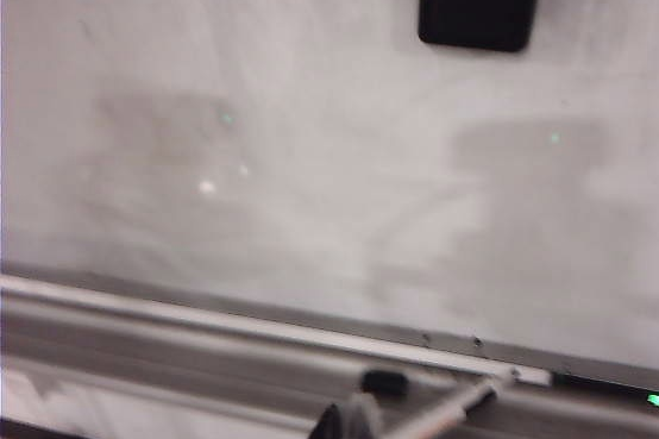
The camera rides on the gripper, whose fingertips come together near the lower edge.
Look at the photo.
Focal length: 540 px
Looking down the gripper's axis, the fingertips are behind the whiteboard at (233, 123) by 0.241 meters.
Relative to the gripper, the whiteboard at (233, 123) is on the left.
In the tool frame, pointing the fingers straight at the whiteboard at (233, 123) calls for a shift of 0.089 meters to the left and 0.043 meters down.
